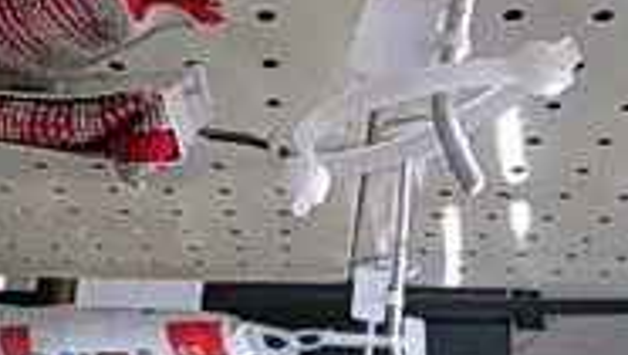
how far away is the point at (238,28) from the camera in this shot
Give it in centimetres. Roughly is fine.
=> 25 cm.
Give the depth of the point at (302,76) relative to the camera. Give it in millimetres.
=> 277 mm.
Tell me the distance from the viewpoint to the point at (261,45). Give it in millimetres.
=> 259 mm.
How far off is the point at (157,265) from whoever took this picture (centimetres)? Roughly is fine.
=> 48 cm.
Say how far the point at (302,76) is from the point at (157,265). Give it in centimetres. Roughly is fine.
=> 24 cm.
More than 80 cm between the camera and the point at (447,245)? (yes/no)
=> No.
